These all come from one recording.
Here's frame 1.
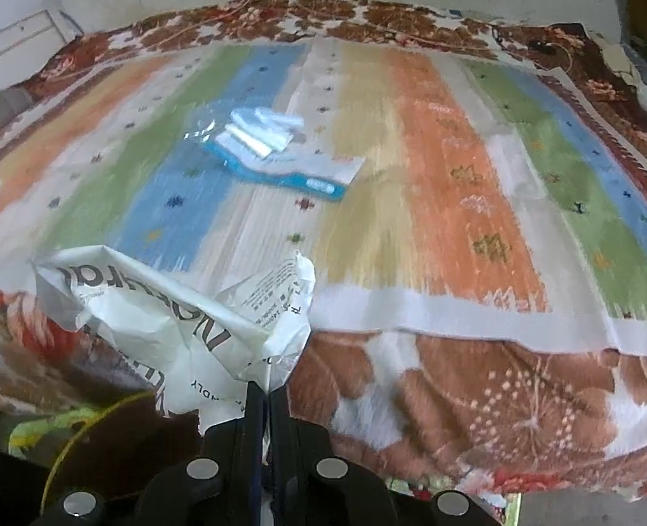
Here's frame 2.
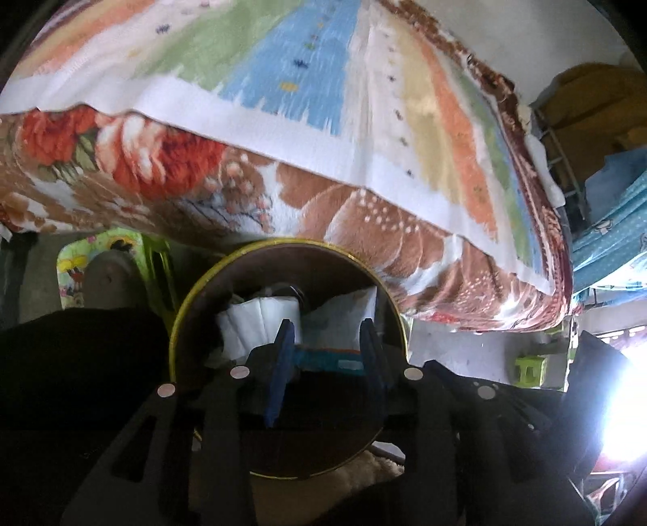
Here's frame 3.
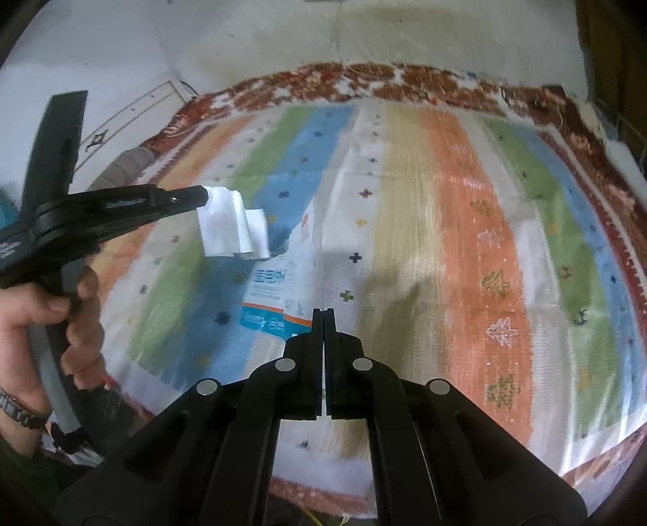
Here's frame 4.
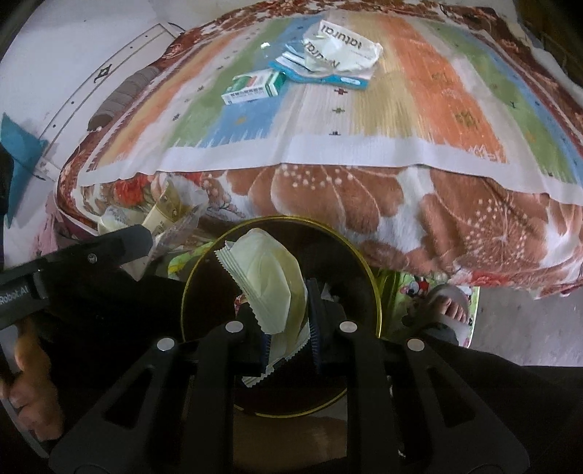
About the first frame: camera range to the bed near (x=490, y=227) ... 0.38 m
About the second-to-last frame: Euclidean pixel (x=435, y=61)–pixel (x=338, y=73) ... 0.41 m
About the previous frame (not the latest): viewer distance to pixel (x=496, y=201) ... 0.33 m
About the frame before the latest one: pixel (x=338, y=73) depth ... 0.82 m
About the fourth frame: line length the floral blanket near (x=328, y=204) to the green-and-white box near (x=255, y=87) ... 0.23 m
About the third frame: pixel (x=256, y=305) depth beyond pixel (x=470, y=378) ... 0.10 m
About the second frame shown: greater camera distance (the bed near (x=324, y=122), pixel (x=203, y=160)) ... The bed near (x=324, y=122)
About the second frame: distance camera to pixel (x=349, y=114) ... 0.22 m
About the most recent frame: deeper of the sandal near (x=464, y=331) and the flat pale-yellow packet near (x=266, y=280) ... The sandal
